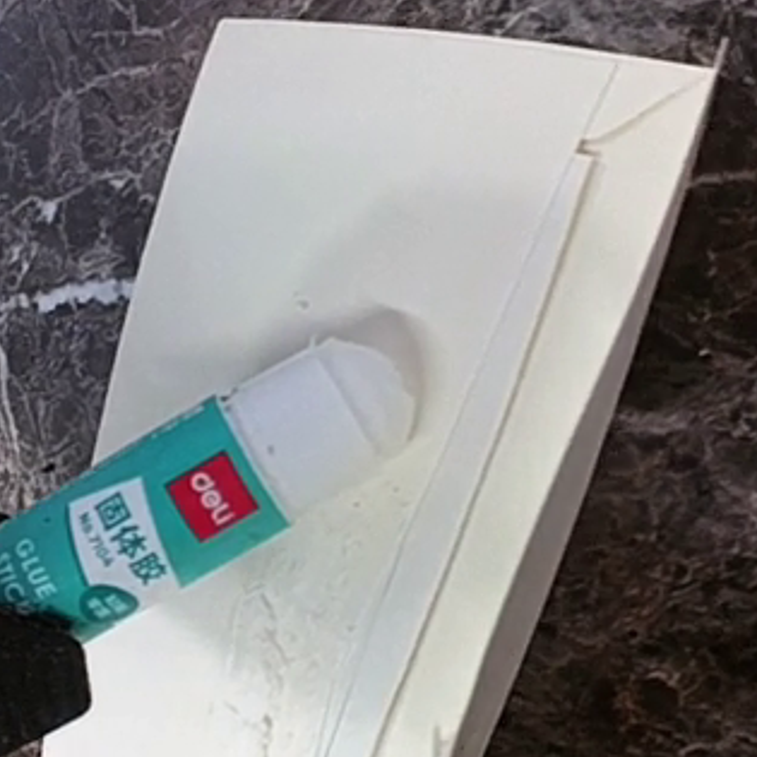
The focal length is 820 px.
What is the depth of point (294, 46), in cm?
15.2
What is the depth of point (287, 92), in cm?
15.2
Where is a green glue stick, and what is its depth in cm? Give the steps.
Location: (217, 479)
Edges: (135, 443), (208, 571)
Apparent size = sqrt((208 - 135)^2 + (571 - 443)^2) = 147 px
Actual size ≈ 2.1 cm
Depth = focal length * actual size / apparent size = 820 * 2.1 / 147 = 11.7 cm
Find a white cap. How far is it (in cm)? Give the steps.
Location: (318, 419)
Edges: (253, 459), (402, 376)
Apparent size = sqrt((402 - 253)^2 + (459 - 376)^2) = 171 px
Actual size ≈ 2.6 cm
Depth = focal length * actual size / apparent size = 820 * 2.6 / 171 = 12.5 cm
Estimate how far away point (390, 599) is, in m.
0.128
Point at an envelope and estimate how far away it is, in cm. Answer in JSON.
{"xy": [457, 203], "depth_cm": 12.8}
